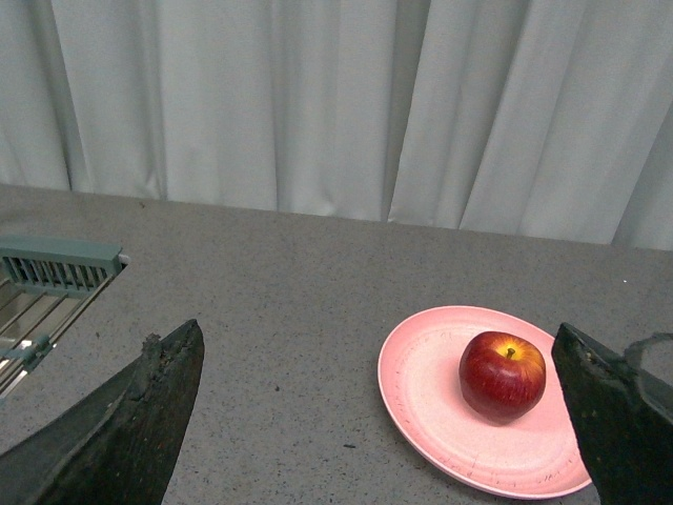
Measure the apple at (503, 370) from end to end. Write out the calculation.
True size ≈ 8.3 cm
Opposite edges: (481, 416), (520, 338)
Apparent size = sqrt((520 - 481)^2 + (416 - 338)^2) = 87 px
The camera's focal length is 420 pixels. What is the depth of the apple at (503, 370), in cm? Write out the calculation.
Depth = focal length * true size / apparent size = 420 * 8.3 / 87 = 40.1 cm
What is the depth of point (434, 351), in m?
0.48
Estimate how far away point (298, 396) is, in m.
0.43
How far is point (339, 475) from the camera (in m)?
0.36
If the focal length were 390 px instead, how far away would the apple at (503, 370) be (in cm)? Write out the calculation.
Depth = focal length * true size / apparent size = 390 * 8.3 / 87 = 37.2 cm
